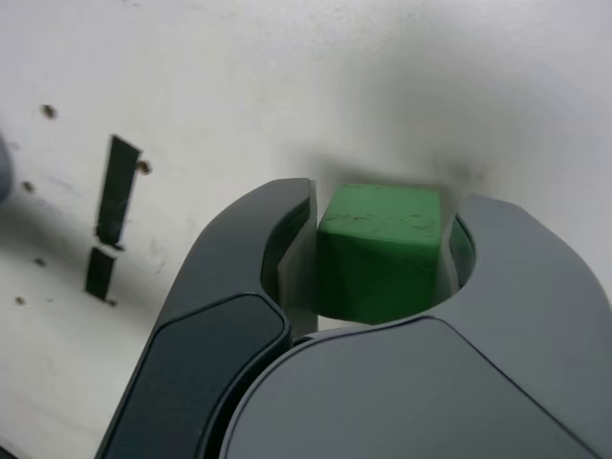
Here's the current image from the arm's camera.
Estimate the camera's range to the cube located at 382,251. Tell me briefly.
Roughly 11.2 cm from the viewpoint.
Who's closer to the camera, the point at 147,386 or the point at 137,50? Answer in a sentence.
The point at 147,386 sits closer.
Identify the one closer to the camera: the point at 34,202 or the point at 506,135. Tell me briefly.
The point at 506,135, it seems.
